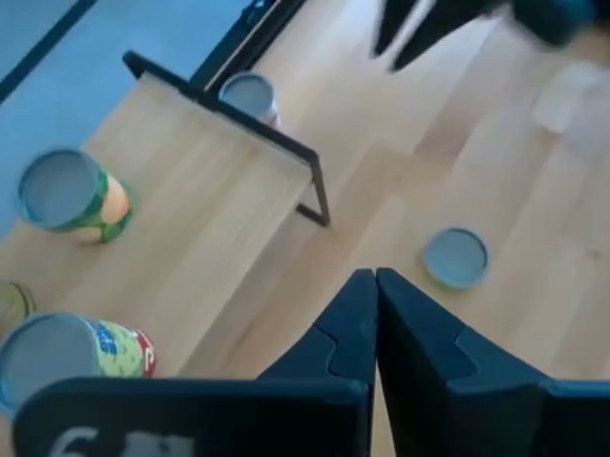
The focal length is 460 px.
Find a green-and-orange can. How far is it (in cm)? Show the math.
Location: (76, 203)
Edges: (64, 231), (89, 157)
Span in the image = sqrt((89 - 64)^2 + (231 - 157)^2) = 78 px
Physical span ≈ 5.8 cm
Distance = focal length * physical span / span in the image = 460 * 5.8 / 78 = 34.2 cm
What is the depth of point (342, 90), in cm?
58.8
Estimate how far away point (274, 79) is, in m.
0.600
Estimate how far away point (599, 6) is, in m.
0.591
